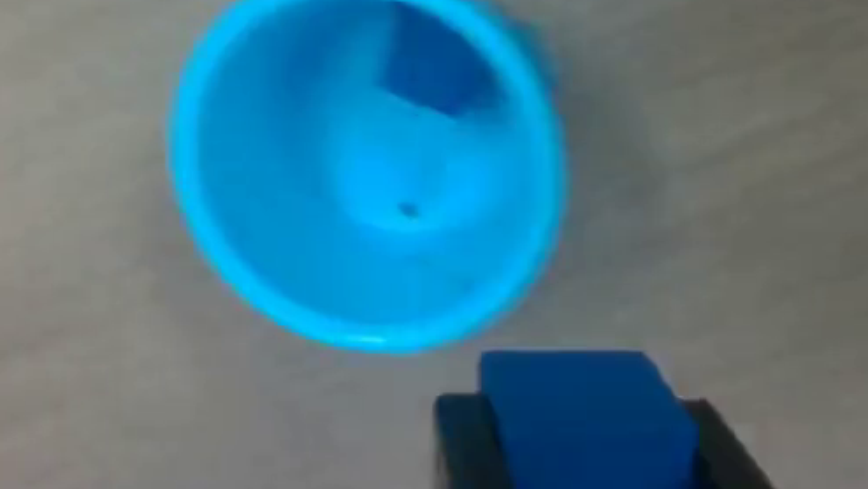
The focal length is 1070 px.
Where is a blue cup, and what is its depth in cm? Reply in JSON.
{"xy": [366, 166], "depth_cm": 33.7}
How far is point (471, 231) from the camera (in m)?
0.318
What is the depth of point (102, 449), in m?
0.389
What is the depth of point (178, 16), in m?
0.347
